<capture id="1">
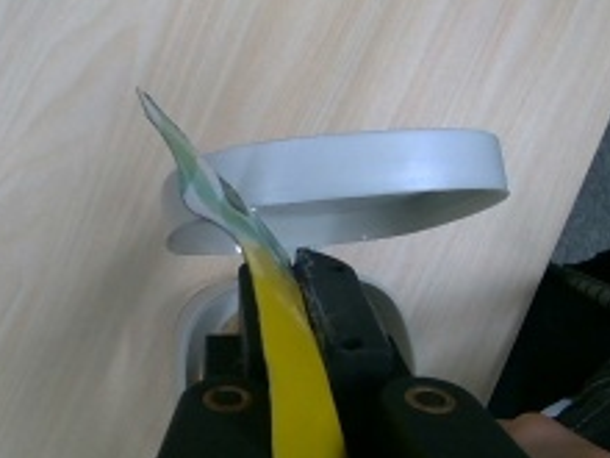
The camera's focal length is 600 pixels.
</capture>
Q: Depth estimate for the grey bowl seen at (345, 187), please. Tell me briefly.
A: I'd estimate 10.9 cm.
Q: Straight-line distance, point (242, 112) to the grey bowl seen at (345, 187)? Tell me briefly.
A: I get 19.1 cm.
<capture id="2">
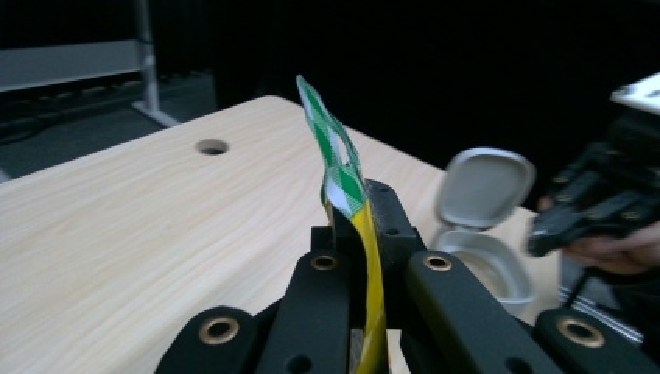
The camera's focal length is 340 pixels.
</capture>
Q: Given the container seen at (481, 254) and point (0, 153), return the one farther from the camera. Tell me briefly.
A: Point (0, 153).
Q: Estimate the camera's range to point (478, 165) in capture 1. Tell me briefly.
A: Estimated at 11.8 cm.
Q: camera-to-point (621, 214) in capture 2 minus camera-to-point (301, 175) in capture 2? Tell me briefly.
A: Close to -27.0 cm.
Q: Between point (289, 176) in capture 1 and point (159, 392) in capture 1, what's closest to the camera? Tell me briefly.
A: Point (289, 176) in capture 1 is the nearer one.
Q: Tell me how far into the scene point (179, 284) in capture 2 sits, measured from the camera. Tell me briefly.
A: About 32.5 cm from the camera.
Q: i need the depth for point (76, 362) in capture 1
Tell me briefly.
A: 26.1 cm from the camera.
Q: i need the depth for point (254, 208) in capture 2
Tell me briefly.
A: Somewhere near 43.3 cm.
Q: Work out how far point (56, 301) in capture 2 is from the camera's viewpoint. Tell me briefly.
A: That's 28.8 cm.
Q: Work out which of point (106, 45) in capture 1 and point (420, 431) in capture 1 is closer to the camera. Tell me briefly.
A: Point (420, 431) in capture 1.
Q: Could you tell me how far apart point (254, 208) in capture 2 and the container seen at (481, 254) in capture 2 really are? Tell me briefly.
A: 26.9 cm
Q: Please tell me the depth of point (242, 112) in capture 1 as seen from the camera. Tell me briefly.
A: 28.9 cm.
